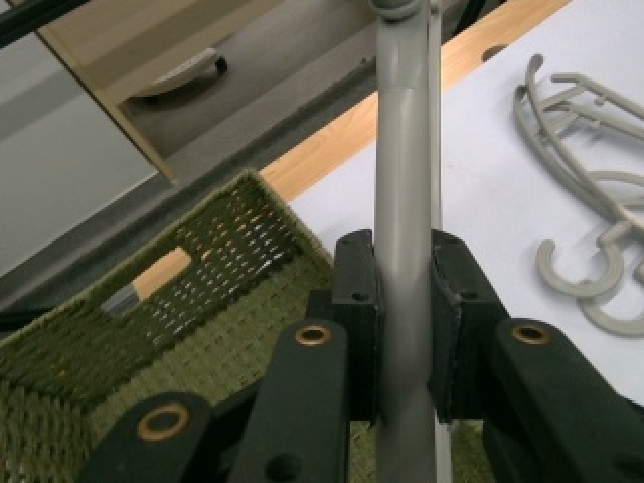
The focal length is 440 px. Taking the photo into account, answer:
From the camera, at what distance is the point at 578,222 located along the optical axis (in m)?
0.375

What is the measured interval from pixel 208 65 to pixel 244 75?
146mm

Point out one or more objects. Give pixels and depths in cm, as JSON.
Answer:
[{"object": "basket", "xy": [129, 333], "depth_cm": 39.9}]

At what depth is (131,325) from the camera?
0.393 metres

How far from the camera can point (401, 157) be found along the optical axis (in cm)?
10.2

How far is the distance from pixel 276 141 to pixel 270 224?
3.676ft

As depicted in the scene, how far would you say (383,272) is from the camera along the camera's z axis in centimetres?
9.5

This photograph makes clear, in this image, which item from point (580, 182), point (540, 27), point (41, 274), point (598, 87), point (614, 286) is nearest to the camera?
point (614, 286)

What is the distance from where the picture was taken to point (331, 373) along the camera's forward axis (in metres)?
0.064

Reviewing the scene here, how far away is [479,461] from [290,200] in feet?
1.101

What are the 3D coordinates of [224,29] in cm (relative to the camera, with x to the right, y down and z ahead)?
(-29.5, -64.7, 134.7)

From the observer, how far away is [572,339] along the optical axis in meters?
0.324

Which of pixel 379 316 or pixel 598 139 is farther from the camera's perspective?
pixel 598 139

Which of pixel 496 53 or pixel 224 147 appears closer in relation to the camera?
pixel 496 53

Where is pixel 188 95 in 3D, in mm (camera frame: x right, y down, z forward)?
(-539, -592, 1807)

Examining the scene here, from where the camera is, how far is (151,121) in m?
1.774

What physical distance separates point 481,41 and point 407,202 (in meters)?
0.583

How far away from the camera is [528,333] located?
0.233 feet
